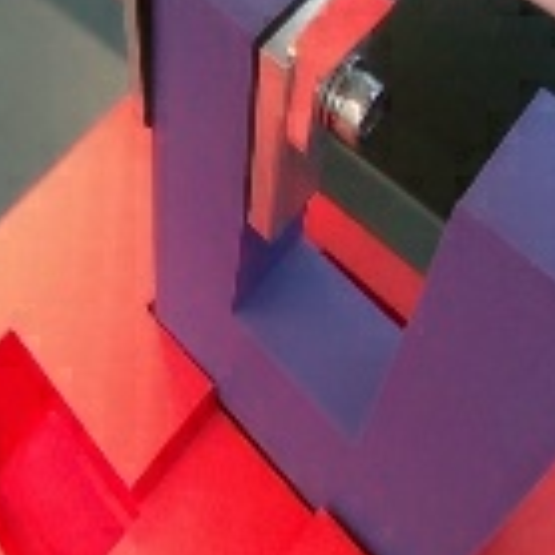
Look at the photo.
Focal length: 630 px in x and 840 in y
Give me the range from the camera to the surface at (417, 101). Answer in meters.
0.268m
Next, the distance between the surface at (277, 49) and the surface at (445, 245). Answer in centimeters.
4.0cm
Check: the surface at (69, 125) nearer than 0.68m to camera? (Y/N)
Y
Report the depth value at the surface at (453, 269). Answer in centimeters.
11.2cm
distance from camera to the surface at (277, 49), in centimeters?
11.6cm
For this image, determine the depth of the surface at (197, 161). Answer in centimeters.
14.9cm
